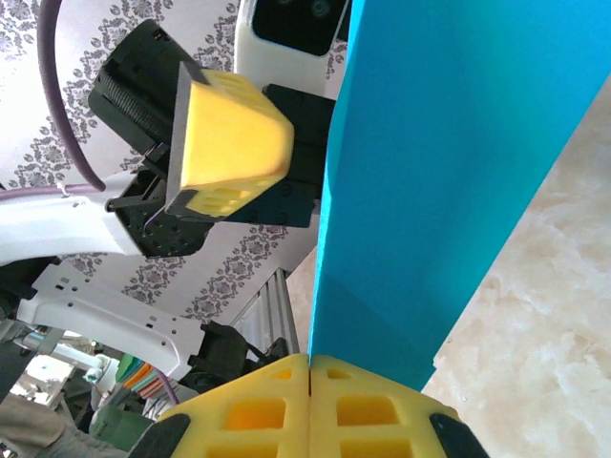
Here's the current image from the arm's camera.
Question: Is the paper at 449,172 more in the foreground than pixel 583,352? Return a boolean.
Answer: True

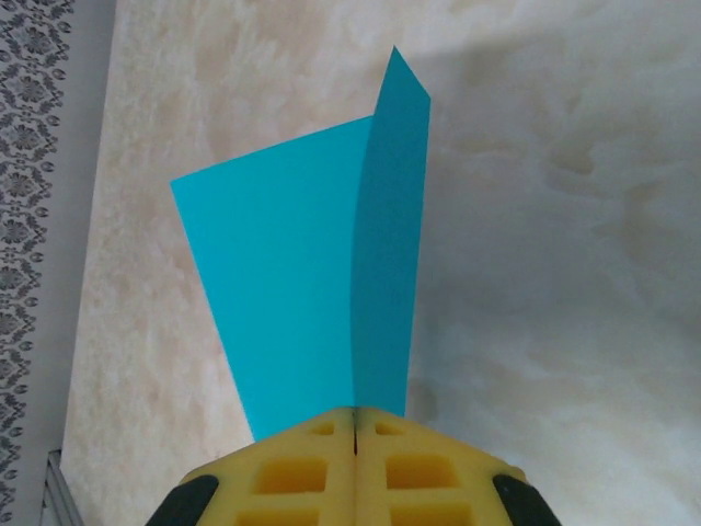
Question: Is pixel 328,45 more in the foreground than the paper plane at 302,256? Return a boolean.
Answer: False

